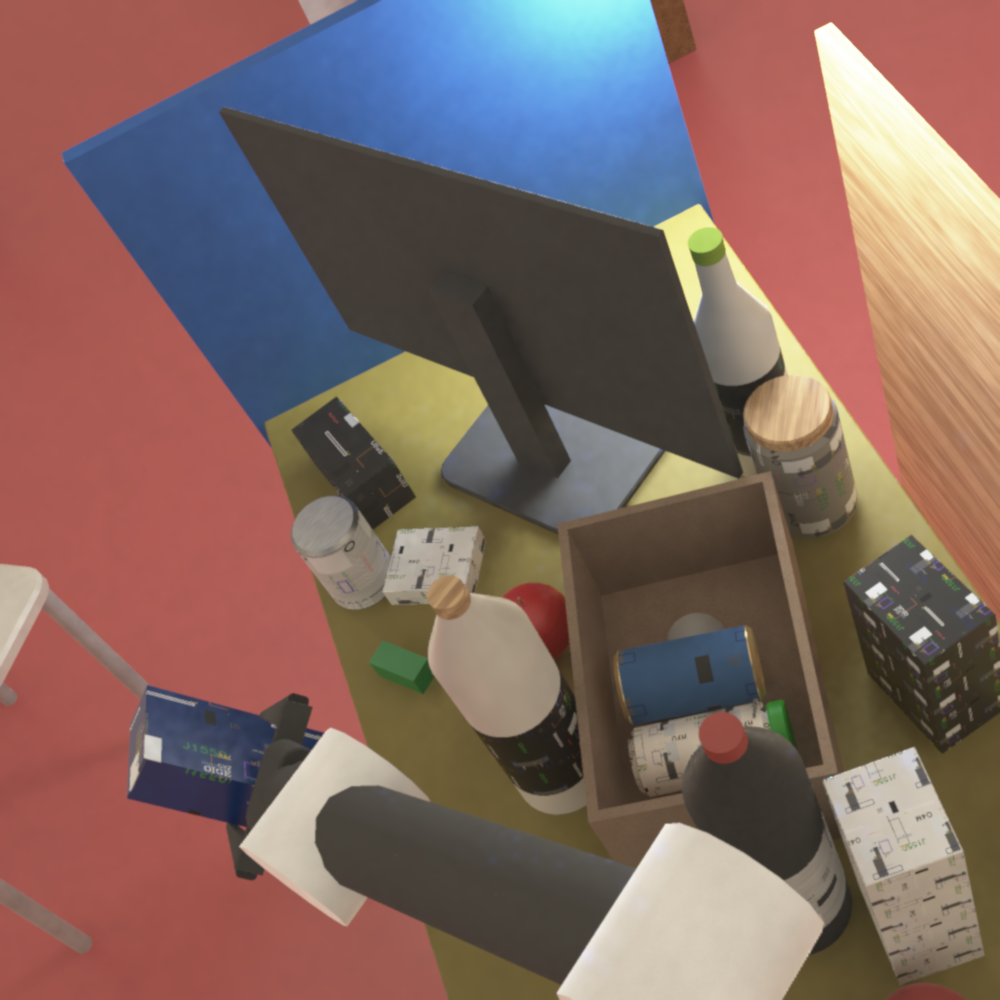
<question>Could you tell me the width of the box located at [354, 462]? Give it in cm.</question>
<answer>6 centimeters</answer>
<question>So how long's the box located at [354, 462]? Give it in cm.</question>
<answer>15 centimeters</answer>
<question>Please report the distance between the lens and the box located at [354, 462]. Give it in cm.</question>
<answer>157 centimeters</answer>
